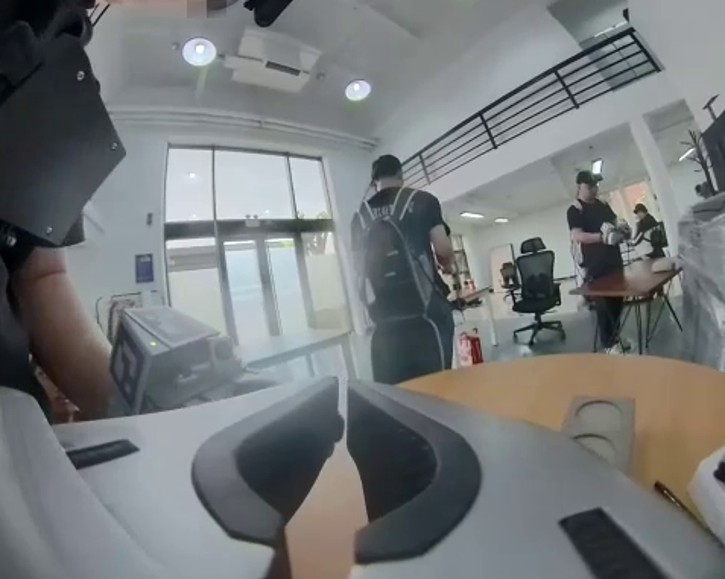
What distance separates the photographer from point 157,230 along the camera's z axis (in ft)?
12.738

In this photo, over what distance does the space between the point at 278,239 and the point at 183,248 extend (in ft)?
8.381

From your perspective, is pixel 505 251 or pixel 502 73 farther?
pixel 505 251

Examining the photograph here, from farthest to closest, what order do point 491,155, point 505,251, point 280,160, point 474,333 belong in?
1. point 505,251
2. point 280,160
3. point 491,155
4. point 474,333

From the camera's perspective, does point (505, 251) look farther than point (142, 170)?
Yes

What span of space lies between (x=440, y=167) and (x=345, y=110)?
13.400ft

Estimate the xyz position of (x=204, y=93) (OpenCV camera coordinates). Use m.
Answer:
(-4.196, -5.162, 3.935)

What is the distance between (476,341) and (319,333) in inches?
88.50

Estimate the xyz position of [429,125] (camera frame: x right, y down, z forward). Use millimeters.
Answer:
(2052, -4721, 5577)

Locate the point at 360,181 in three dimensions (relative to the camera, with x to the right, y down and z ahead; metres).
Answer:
(-0.017, -3.873, 7.649)

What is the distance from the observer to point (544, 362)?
83.8 cm

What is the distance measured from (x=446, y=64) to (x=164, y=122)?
788.4 centimetres

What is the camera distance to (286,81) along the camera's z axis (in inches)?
166.23

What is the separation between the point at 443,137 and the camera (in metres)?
5.268

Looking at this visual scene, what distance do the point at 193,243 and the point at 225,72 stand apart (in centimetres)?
467.7

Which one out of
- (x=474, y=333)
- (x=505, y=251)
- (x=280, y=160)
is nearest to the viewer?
(x=474, y=333)

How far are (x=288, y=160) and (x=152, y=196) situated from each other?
4167 millimetres

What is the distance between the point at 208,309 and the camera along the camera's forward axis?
4.859 meters

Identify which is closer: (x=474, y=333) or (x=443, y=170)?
(x=474, y=333)

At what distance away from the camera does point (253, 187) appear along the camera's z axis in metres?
5.650

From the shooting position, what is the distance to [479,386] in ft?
2.741

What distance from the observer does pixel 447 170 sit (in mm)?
5580

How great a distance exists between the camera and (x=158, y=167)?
3.846 metres
